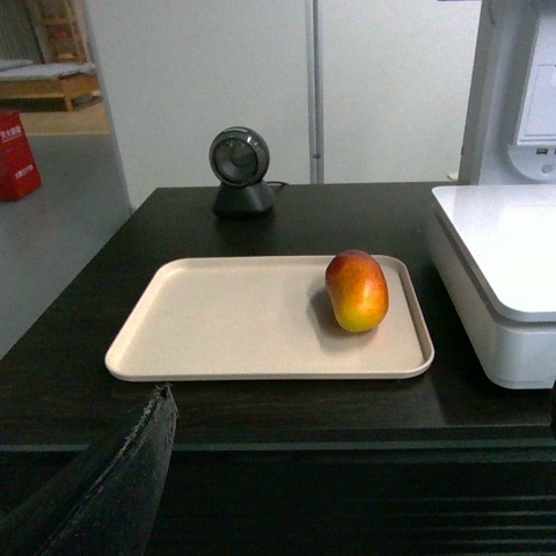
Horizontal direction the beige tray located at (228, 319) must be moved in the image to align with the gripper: right.
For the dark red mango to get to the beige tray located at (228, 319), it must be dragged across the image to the left.
